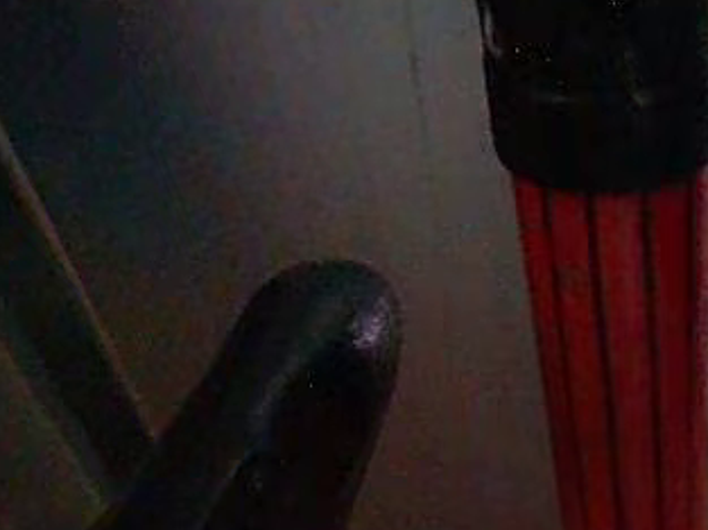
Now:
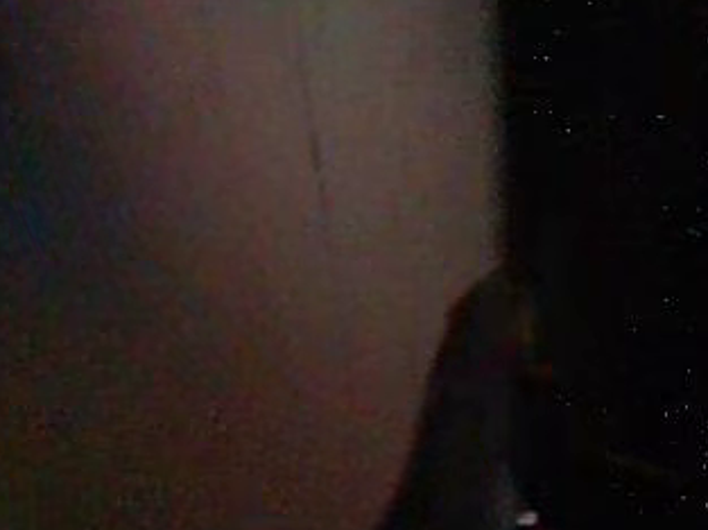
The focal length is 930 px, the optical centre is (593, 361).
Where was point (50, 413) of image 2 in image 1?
[200, 280]
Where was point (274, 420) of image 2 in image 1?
hidden
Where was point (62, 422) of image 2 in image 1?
[208, 289]
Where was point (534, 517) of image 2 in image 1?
on the gripper
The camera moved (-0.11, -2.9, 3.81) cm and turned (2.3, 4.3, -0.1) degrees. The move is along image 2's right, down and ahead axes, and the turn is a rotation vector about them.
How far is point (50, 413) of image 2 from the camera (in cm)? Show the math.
Match in image 1: (200, 280)
Lens distortion: small
Corrected for the turn = (200, 280) rotated by (-2.3, -4.3, 0.1) degrees = (116, 315)
Parallax in y = 315 - 413 = -98 px
Pixels from centre = 315 - 361 = -46 px
Depth = (focal length × move down - pixels from centre × move ahead) / parallax = (930 × (-2.9) - (-46) × 3.81) / (-98) = (-2697 - (-175.26)) / (-98) = -2521.74 / (-98) = 25.7 cm
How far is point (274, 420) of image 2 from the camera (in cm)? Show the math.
Match in image 1: hidden, so can't triangulate
Estimated depth ≈ 35.4 cm
